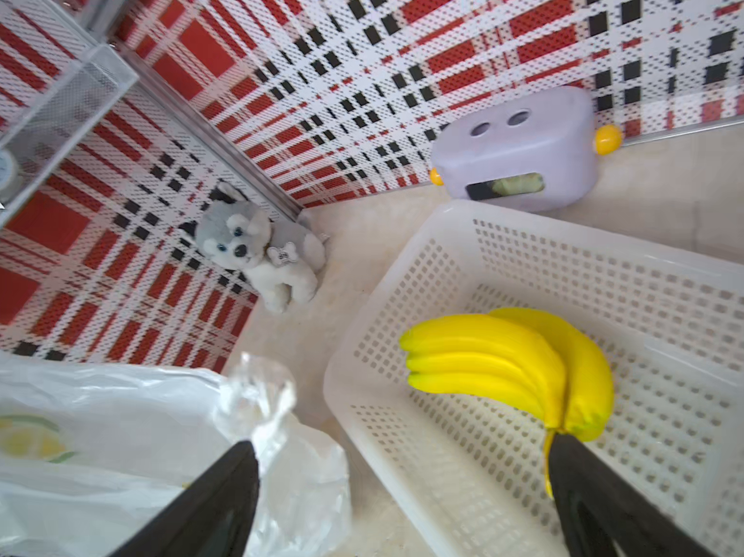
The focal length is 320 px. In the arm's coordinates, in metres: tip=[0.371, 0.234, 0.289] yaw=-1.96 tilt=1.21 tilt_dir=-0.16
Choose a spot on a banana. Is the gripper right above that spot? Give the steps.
Banana: at (500, 366)
Going straight down, the gripper lands at: (568, 533)
Offset right in the picture ≈ -0.015 m
Offset up in the picture ≈ 0.117 m
Picture right, in the arm's axes = (cos(yaw), sin(yaw)) = (cos(-1.96), sin(-1.96)) = (-0.379, -0.925)
Picture up, in the arm's axes = (-sin(yaw), cos(yaw)) = (0.925, -0.379)
Move = offset right × picture right + offset up × picture up = -0.015 × (-0.379, -0.925) + 0.117 × (0.925, -0.379) = (0.114, -0.030) m
Target = tip + move = (0.371, 0.234) + (0.114, -0.030) = (0.485, 0.204) m
Distance to move = √(0.114² + (-0.030)²) = 0.118 m
Lined up (within 0.02 m)? 0.118 ≥ 0.02, so no
